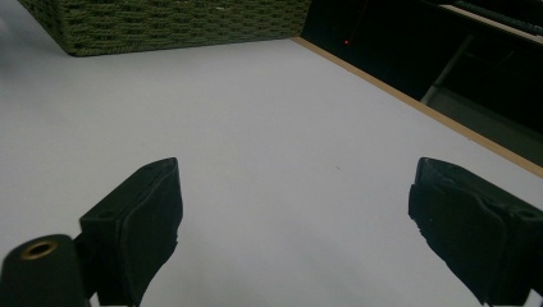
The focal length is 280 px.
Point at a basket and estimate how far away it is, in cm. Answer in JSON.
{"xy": [173, 22], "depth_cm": 32.7}
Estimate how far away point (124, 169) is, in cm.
18.9
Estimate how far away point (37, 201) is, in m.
0.16
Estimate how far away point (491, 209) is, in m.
0.07
